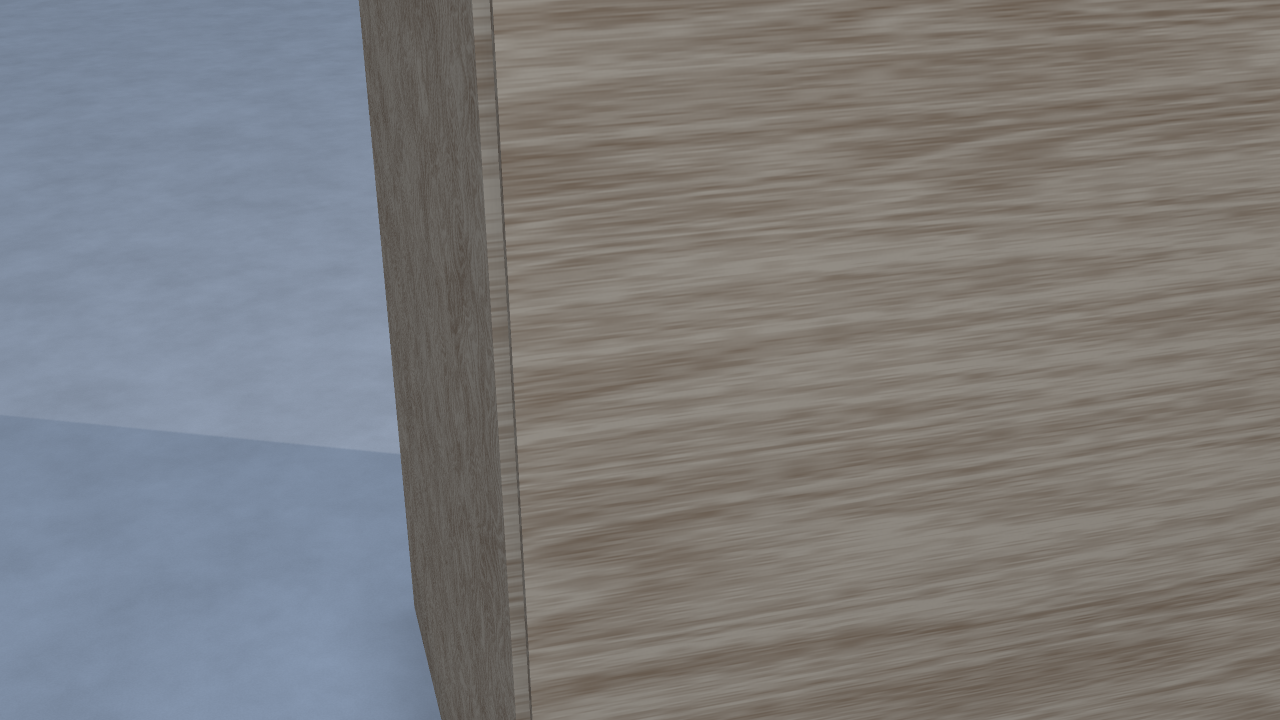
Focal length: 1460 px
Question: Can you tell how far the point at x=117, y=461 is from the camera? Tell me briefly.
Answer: Roughly 85.0cm.

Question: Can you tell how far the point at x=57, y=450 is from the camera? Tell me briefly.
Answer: Roughly 86.4cm.

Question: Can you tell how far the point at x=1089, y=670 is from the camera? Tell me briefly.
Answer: Roughly 41.8cm.

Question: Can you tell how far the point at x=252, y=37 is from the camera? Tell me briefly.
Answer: Roughly 204.1cm.

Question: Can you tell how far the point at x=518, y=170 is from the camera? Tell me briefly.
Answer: Roughly 31.6cm.

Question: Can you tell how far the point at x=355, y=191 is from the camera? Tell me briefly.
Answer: Roughly 134.5cm.

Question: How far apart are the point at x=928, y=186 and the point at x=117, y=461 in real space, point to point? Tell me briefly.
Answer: Around 63.6cm.

